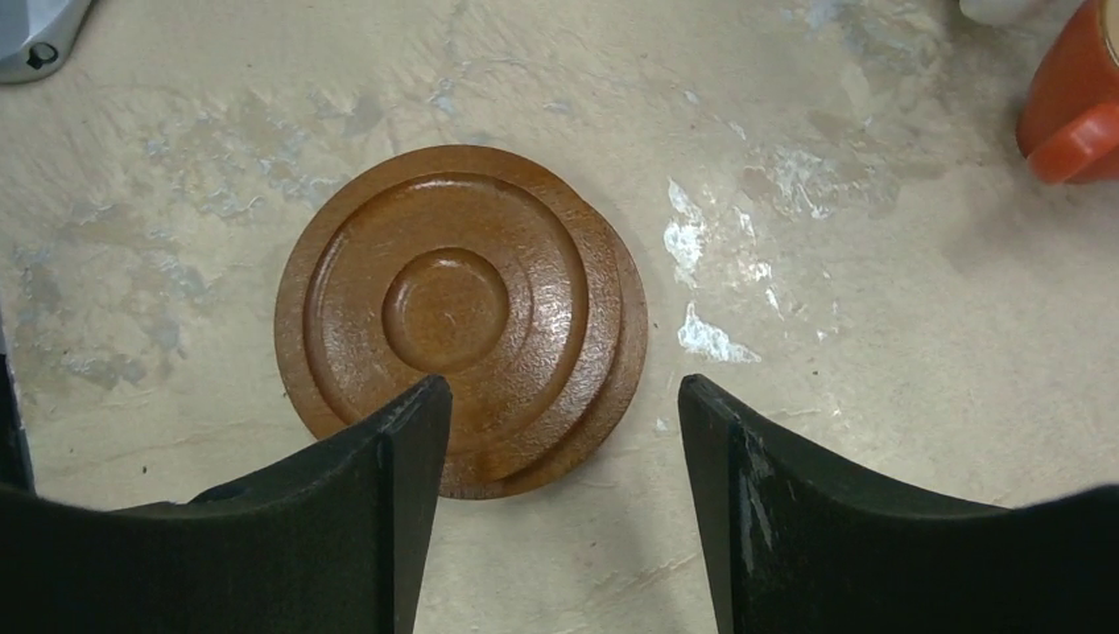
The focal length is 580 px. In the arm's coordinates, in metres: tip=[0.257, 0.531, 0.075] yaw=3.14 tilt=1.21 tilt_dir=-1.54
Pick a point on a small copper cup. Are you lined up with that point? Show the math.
Small copper cup: at (1076, 106)
Where the gripper would land if lowered straight down: (571, 401)
Error right in the picture: about 0.155 m
Error up in the picture: about 0.085 m
Picture right, in the arm's axes = (cos(yaw), sin(yaw)) = (cos(3.14), sin(3.14)) = (-1.000, 0.002)
Picture up, in the arm's axes = (-sin(yaw), cos(yaw)) = (-0.002, -1.000)
Move = error right * picture right + error up * picture up = 0.155 * (-1.000, 0.002) + 0.085 * (-0.002, -1.000) = (-0.155, -0.085) m
New position = tip + move = (0.257, 0.531) + (-0.155, -0.085) = (0.102, 0.446) m
Length of the move = sqrt((-0.155)^2 + (-0.085)^2) = 0.177 m
Lined up (within 0.02 m)? 0.177 >= 0.02, so no
